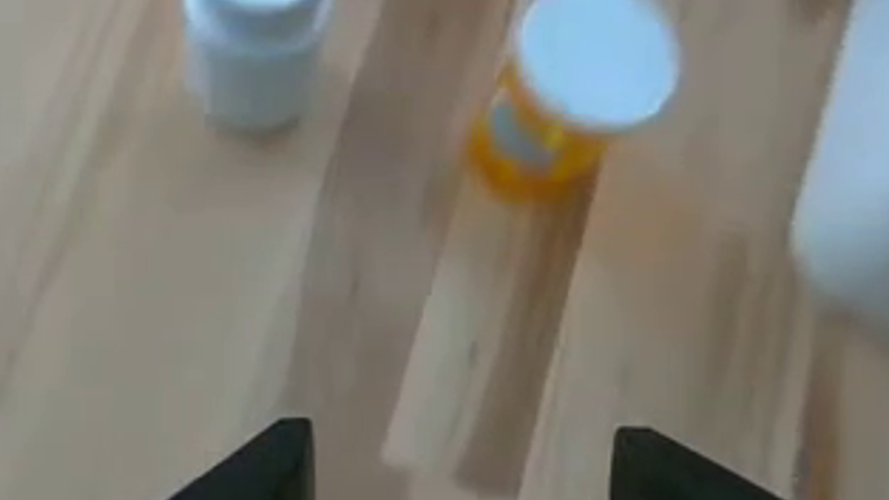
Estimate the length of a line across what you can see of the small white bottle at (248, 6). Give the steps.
Physical size: about 3.9 cm
Edges: (182, 3), (326, 11)
Apparent size = sqrt((326 - 182)^2 + (11 - 3)^2) = 144 px
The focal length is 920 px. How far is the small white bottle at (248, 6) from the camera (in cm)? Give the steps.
Distance = focal length * physical size / apparent size = 920 * 3.9 / 144 = 24.9 cm
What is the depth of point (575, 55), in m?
0.249
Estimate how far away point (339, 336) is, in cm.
28.6
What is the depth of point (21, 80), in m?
0.288
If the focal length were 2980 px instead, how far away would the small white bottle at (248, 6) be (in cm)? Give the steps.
Distance = focal length * physical size / apparent size = 2980 * 3.9 / 144 = 80.7 cm
